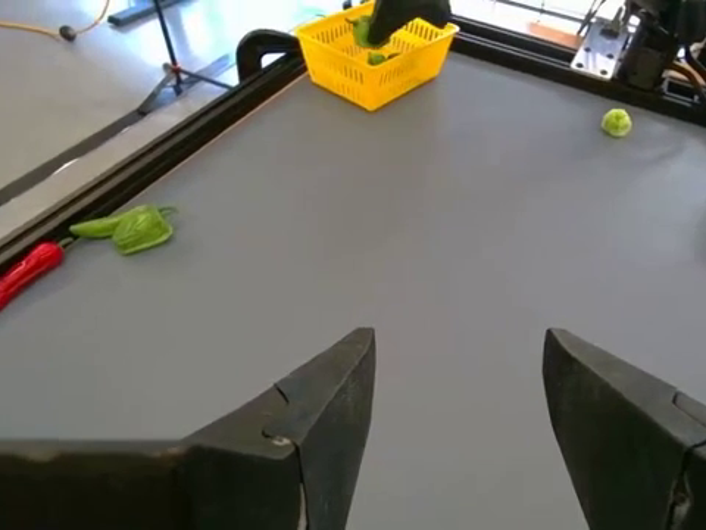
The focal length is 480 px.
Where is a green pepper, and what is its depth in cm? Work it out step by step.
Position in the image: (144, 228)
Edges: (137, 206), (150, 245)
Size in pixels = sqrt((150 - 137)^2 + (245 - 206)^2) = 41 px
Physical size ≈ 3.0 cm
Depth = focal length * physical size / size in pixels = 480 * 3.0 / 41 = 35.1 cm
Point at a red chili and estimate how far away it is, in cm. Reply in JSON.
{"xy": [44, 258], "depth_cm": 31.7}
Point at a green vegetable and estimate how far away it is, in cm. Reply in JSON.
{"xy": [96, 228], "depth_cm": 34.0}
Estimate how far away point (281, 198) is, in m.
0.396
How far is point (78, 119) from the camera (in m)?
1.805
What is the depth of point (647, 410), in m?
0.067
